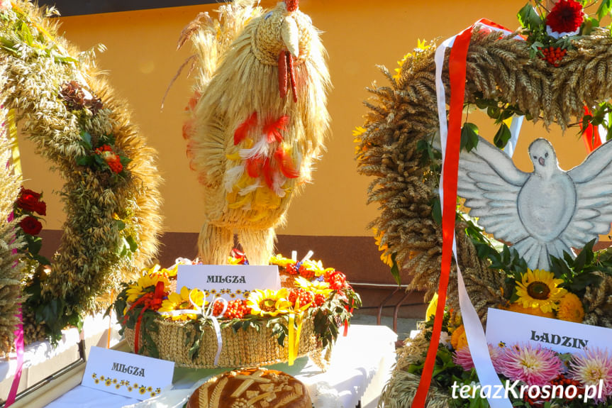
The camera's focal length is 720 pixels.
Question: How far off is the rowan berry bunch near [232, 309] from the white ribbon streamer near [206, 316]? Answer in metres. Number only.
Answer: 0.06

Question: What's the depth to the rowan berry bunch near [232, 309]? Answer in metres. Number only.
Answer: 1.42

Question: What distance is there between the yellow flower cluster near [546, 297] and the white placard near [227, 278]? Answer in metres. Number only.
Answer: 0.64

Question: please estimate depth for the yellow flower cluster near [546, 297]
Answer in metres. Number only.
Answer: 1.29

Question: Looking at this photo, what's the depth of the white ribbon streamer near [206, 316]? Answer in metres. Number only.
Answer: 1.39

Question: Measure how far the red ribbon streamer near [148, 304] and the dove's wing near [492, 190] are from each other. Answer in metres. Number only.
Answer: 0.70

